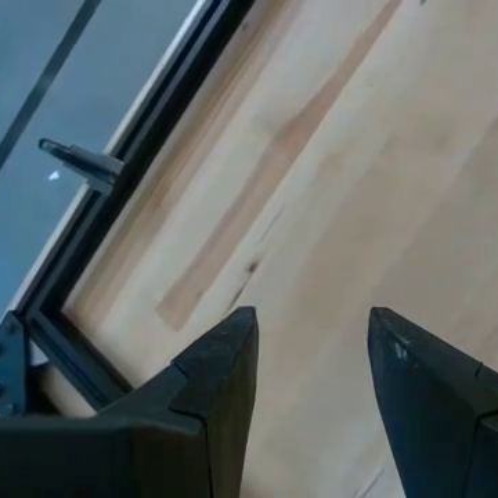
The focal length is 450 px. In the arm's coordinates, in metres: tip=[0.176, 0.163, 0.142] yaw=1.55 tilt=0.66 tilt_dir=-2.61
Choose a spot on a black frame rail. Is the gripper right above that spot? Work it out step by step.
Black frame rail: pixel (35, 324)
Where the gripper would land: (401, 336)
Error right in the picture ≈ -0.253 m
Error up in the picture ≈ 0.010 m
Picture right, in the arm's axes = (cos(yaw), sin(yaw)) = (cos(1.55), sin(1.55)) = (0.021, 1.000)
Picture up, in the arm's axes = (-sin(yaw), cos(yaw)) = (-1.000, 0.021)
Move = error right × picture right + error up × picture up = -0.253 × (0.021, 1.000) + 0.010 × (-1.000, 0.021) = (-0.015, -0.253) m
Target = tip + move = (0.176, 0.163) + (-0.015, -0.253) = (0.161, -0.090) m
Distance to move = √((-0.015)² + (-0.253)²) = 0.253 m
Lined up (within 0.02 m)? 0.253 ≥ 0.02, so no
